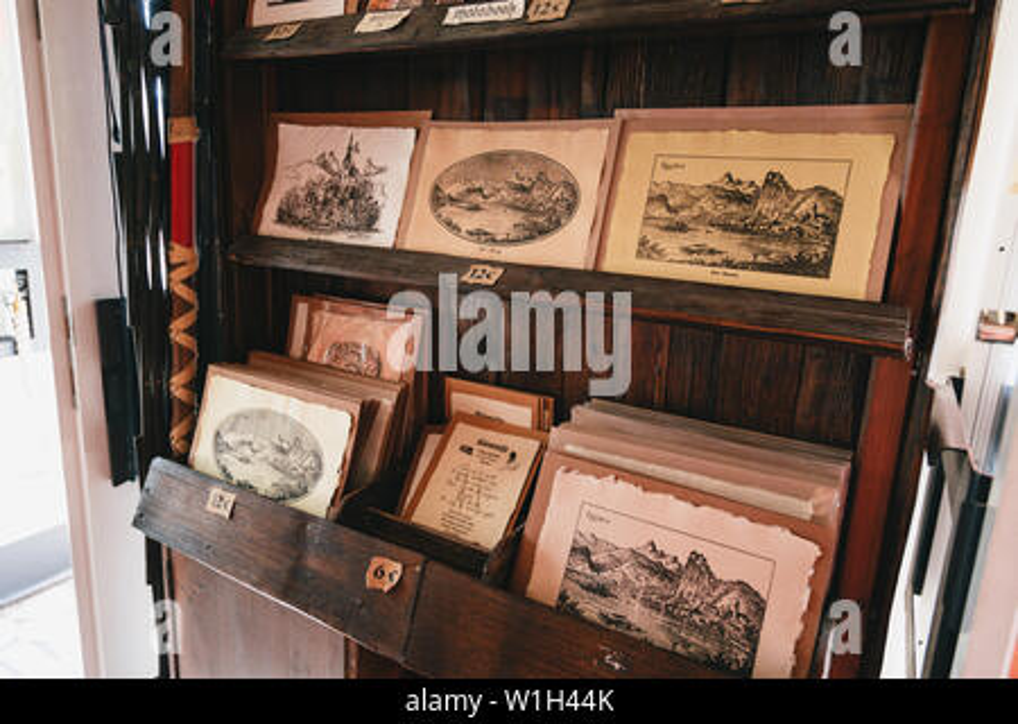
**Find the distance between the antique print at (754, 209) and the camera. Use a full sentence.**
Relative to the camera, the antique print at (754, 209) sits at a depth of 96.4 cm.

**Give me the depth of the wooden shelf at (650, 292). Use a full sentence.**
From the lens, the wooden shelf at (650, 292) is about 95.5 cm away.

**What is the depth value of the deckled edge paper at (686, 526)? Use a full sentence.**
Judging by eye, the deckled edge paper at (686, 526) is 97.5 cm from the camera.

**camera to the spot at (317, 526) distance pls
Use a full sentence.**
In this image, the depth of the spot at (317, 526) is roughly 112.3 cm.

